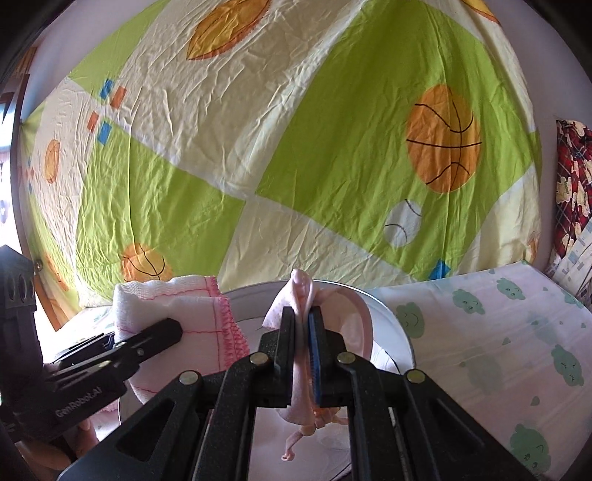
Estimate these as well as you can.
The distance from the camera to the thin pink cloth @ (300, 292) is 120 millimetres.
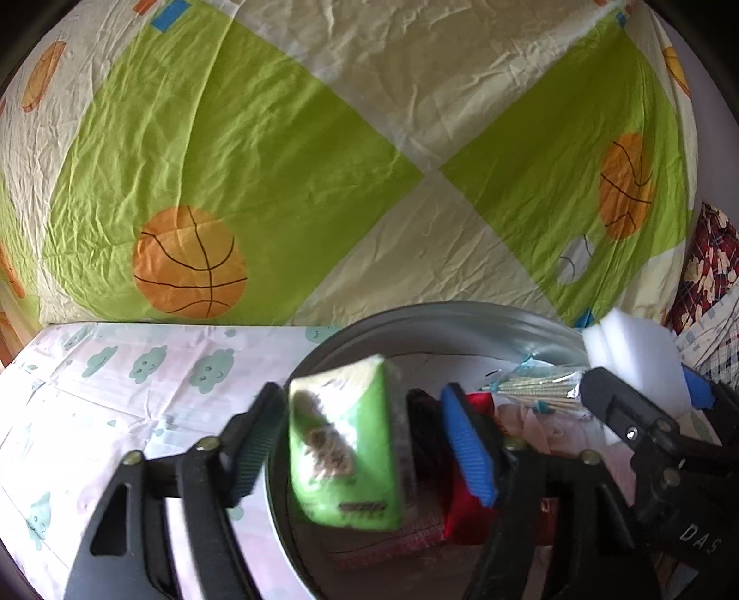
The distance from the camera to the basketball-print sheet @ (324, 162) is 213 millimetres.
